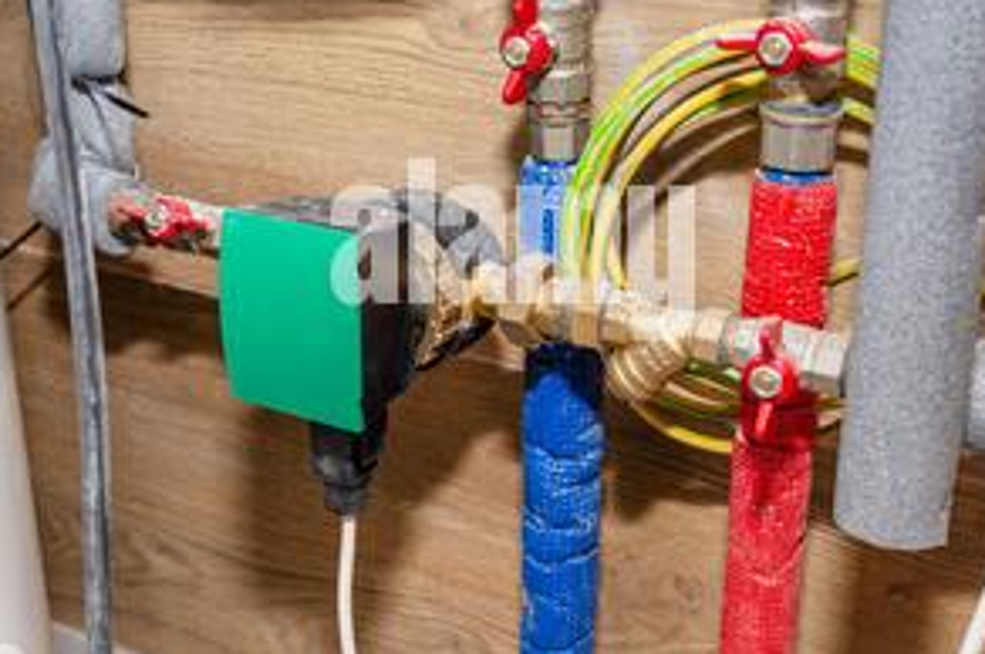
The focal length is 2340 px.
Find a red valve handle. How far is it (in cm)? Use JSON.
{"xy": [784, 48], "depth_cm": 106.7}
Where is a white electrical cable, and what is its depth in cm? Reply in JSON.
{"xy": [352, 645], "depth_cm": 127.5}
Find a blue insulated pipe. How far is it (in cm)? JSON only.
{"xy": [554, 510], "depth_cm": 120.7}
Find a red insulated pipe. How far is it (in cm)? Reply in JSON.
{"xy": [770, 480], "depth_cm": 114.9}
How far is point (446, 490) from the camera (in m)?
1.37
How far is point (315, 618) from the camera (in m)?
1.47
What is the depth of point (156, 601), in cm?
153.3
